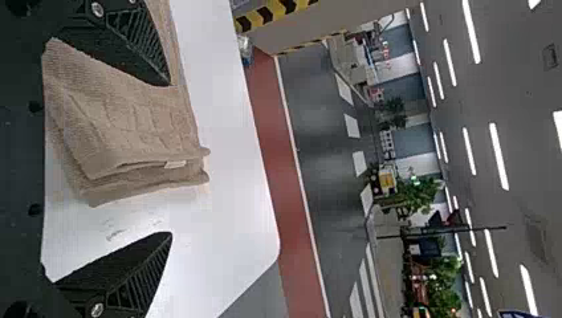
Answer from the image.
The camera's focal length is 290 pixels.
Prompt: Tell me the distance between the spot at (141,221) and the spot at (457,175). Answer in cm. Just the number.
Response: 1175.8

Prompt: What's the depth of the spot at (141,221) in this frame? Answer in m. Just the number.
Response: 0.285

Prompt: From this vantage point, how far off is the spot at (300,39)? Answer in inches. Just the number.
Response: 105.5

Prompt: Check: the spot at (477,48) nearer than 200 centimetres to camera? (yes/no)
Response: No

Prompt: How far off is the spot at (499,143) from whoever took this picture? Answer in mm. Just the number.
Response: 5283

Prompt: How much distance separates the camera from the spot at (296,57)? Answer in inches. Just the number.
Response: 156.2

